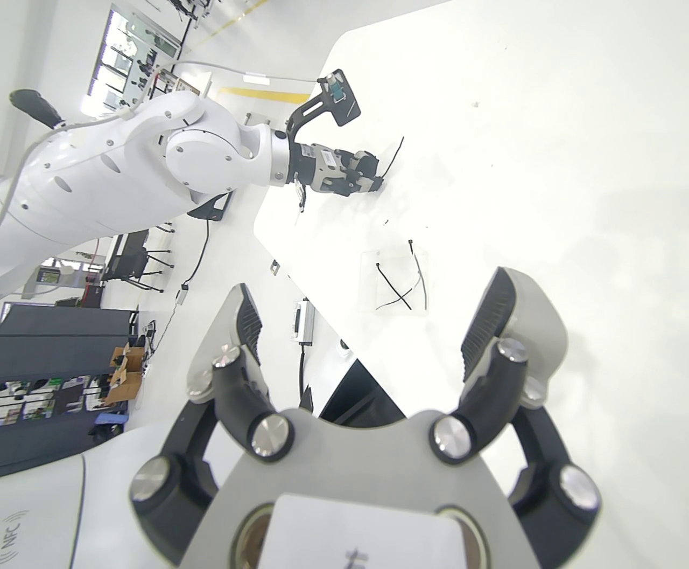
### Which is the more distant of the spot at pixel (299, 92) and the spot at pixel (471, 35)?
The spot at pixel (299, 92)

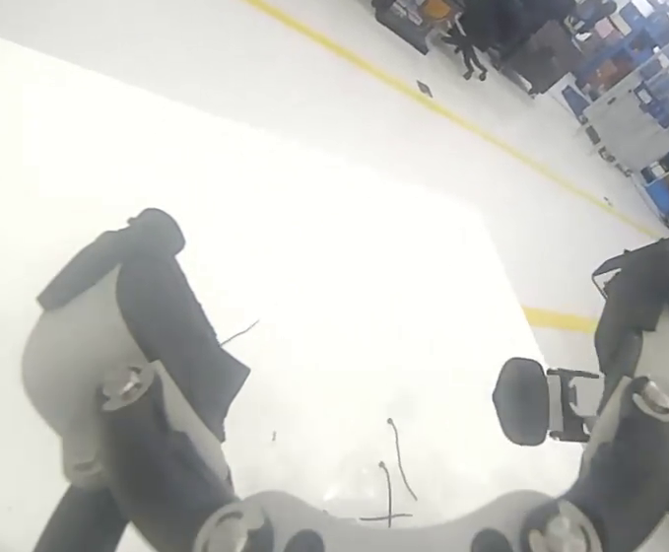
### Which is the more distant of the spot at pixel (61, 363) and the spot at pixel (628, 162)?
The spot at pixel (628, 162)

